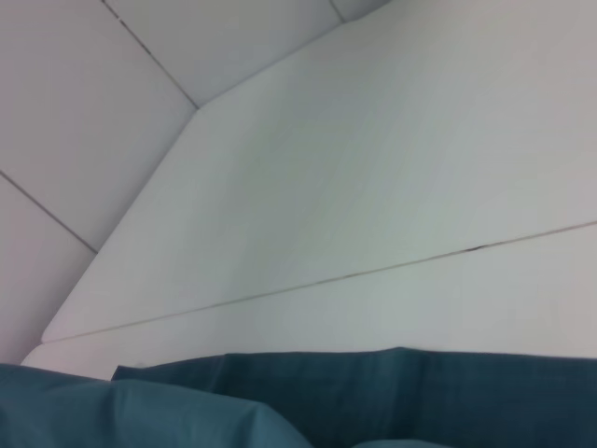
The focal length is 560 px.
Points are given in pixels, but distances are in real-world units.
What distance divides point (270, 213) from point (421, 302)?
0.30m

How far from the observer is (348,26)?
97.5 centimetres

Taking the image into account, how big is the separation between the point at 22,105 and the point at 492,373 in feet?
2.91

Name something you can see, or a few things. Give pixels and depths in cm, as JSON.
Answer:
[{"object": "blue shirt", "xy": [373, 401], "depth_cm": 36.7}]

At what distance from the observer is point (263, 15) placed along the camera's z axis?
3.214 feet

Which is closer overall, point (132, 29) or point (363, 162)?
point (363, 162)

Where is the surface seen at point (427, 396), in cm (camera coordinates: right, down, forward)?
(7.5, 10.2, 34.3)

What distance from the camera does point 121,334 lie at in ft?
2.28

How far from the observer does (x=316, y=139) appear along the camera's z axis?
735 mm

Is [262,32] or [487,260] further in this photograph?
[262,32]

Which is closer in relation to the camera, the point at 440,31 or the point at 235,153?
the point at 440,31

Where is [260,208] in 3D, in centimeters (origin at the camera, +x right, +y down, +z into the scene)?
(-5.3, -2.4, 69.3)

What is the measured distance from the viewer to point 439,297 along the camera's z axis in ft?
1.30

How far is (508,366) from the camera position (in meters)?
0.32

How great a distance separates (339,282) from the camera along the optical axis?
1.589ft

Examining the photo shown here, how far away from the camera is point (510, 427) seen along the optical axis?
0.29 metres

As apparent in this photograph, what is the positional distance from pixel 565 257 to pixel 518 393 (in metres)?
0.10

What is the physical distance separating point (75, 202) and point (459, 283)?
0.78m
